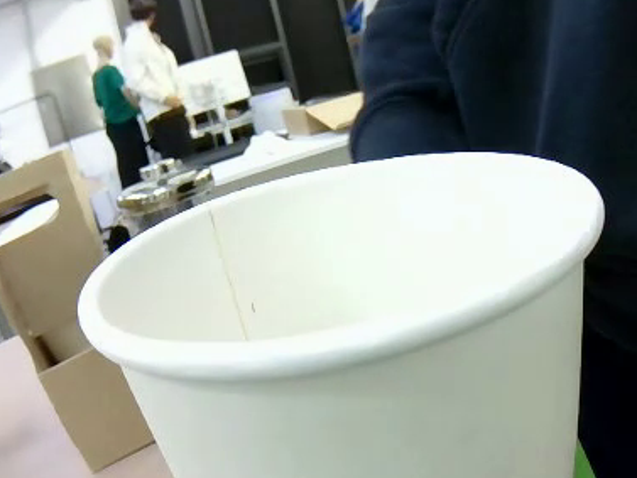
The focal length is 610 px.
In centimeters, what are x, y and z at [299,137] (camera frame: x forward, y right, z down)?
(184.6, -5.8, -30.6)

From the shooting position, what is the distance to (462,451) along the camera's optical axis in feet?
0.236

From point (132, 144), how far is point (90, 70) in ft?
6.094

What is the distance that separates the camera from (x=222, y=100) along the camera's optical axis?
196.84 inches

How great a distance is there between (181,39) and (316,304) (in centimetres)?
653.5

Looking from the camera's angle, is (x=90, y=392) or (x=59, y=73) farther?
(x=59, y=73)

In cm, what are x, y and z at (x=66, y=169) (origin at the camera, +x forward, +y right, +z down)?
(46.5, -20.1, -5.8)

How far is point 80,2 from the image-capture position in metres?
5.751

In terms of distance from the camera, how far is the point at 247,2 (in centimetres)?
622.4

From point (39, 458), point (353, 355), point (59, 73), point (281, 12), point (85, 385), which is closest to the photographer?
point (353, 355)

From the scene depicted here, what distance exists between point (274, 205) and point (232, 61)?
516.6 centimetres

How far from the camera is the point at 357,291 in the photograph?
0.143 m

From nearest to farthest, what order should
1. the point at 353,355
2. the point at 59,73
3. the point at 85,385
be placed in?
the point at 353,355 → the point at 85,385 → the point at 59,73

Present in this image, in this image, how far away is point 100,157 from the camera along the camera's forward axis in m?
5.868

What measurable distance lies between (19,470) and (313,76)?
6.465 metres

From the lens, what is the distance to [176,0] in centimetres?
606.5

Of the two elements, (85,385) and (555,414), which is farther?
(85,385)

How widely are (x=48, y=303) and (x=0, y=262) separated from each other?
5.7 centimetres

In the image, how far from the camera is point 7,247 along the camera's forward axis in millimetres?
455

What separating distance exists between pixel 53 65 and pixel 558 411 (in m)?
6.447

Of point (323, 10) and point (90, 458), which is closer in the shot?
point (90, 458)

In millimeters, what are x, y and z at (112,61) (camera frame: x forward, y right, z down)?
(4562, -1628, -1410)

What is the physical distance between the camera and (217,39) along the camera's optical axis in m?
6.178
